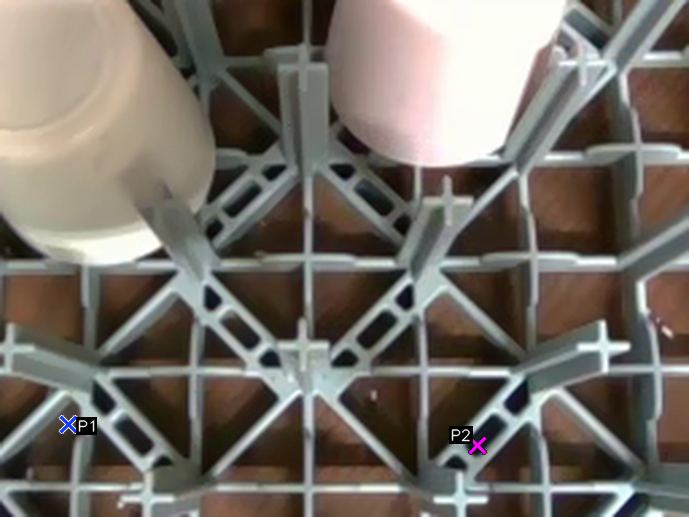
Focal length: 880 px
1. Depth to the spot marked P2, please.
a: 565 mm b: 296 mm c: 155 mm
b: 296 mm
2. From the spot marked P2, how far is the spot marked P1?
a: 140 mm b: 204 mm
a: 140 mm
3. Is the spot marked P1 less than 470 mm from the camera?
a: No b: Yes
b: Yes
